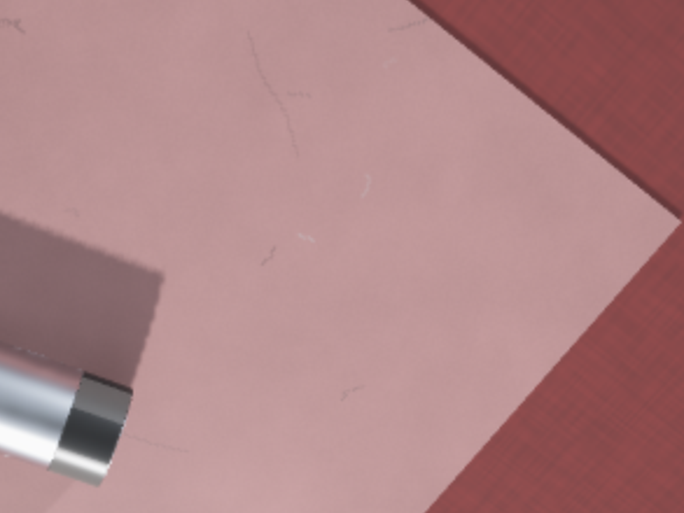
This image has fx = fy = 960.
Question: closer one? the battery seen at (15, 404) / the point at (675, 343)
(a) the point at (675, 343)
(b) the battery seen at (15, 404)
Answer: b

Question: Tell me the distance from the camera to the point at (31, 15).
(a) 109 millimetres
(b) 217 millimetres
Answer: b

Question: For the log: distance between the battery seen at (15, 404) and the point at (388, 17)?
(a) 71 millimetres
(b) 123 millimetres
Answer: b

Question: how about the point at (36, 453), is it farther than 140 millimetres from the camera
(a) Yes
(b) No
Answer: a

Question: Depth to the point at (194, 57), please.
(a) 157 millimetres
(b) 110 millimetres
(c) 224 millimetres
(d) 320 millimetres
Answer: c

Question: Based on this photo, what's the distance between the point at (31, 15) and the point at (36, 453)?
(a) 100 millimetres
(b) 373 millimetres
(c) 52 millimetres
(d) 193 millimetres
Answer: a

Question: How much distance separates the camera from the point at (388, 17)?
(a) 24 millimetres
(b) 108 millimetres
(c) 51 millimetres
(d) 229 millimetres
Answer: d

